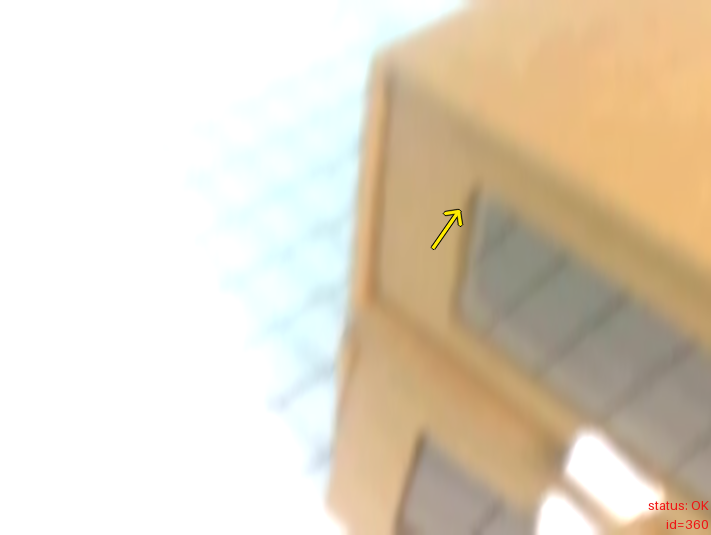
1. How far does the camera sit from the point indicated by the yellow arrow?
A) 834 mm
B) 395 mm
B)
